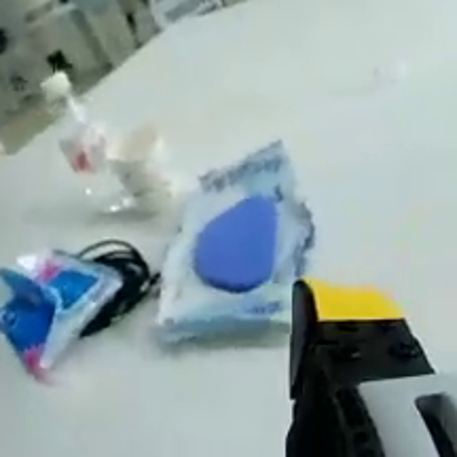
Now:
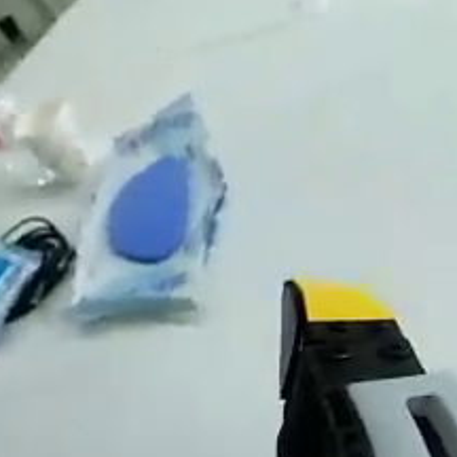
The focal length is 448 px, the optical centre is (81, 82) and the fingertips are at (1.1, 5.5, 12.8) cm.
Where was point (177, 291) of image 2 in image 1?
[276, 316]
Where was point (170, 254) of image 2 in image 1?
[258, 285]
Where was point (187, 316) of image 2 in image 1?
[275, 340]
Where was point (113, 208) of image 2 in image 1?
[200, 238]
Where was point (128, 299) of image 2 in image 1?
[224, 321]
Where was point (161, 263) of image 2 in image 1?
[249, 292]
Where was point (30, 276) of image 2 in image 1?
[113, 293]
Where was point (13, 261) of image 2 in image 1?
[97, 277]
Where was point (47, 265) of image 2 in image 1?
[129, 285]
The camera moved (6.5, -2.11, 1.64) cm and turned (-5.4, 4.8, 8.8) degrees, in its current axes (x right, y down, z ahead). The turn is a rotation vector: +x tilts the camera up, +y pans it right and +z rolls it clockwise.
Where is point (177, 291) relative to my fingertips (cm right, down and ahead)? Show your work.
In image 1: (276, 316)
Lens distortion: too large to triangulate
Estimated depth ≈ 25.3 cm
Right of the camera ≈ 5.9 cm
Down from the camera ≈ 13.1 cm
From the fingertips = (right, down, depth) - fingertips = (5.9, 13.1, 25.3) - (1.1, 5.5, 12.8) = (4.8, 7.6, 12.5) cm
Between the fingers? no
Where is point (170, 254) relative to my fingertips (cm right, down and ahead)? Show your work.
In image 1: (258, 285)
Lens distortion: too large to triangulate
Estimated depth ≈ 30.2 cm
Right of the camera ≈ 6.4 cm
Down from the camera ≈ 12.5 cm
From the fingertips = (right, down, depth) - fingertips = (6.4, 12.5, 30.2) - (1.1, 5.5, 12.8) = (5.3, 7.0, 17.4) cm
Between the fingers? no
